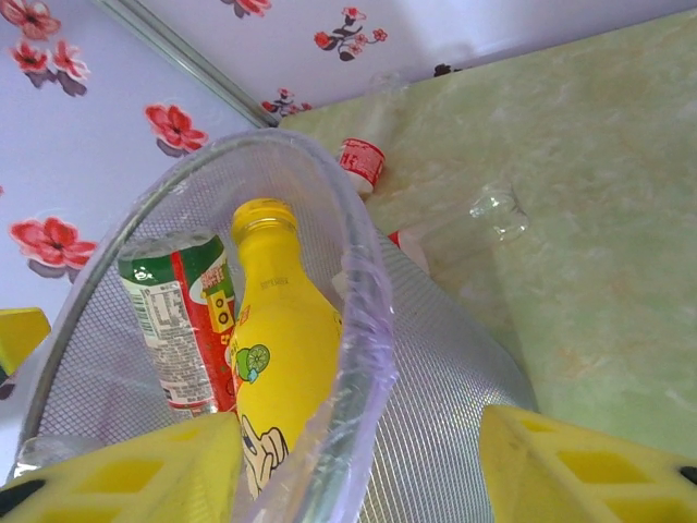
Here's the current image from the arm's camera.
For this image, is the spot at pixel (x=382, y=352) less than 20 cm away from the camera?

Yes

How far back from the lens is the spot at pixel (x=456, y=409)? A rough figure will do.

21 cm

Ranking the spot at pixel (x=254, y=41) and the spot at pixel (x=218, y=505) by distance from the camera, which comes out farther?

The spot at pixel (x=254, y=41)

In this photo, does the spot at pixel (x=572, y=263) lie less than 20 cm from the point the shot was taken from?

No

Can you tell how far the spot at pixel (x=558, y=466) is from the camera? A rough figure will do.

6 cm

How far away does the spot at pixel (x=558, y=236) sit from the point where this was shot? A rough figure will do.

39 cm

